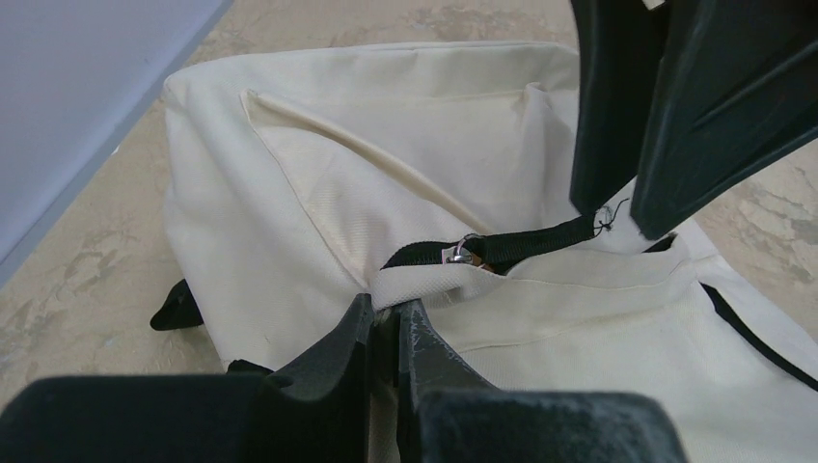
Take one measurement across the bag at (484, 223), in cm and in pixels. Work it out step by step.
True size ≈ 37.5 cm
Edges: (171, 159), (739, 276)
Size in pixels = √((739 - 171)² + (276 - 159)²) = 580 px
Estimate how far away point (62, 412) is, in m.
0.03
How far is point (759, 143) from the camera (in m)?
0.13
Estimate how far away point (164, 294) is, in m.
0.31
